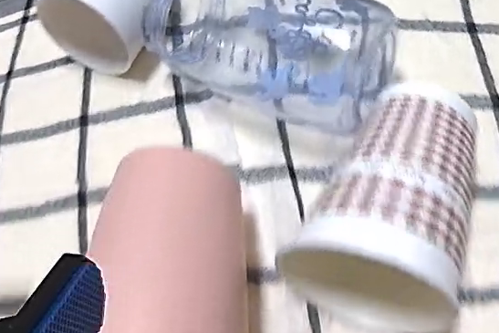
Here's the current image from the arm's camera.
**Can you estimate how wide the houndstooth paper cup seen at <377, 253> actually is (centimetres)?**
My estimate is 5.8 centimetres.

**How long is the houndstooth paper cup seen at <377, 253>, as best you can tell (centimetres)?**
Roughly 10.4 centimetres.

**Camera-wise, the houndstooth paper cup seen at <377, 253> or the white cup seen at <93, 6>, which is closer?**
The houndstooth paper cup is closer to the camera.

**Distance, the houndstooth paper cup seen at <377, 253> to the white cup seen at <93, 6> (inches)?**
Straight line: 7.7 inches.

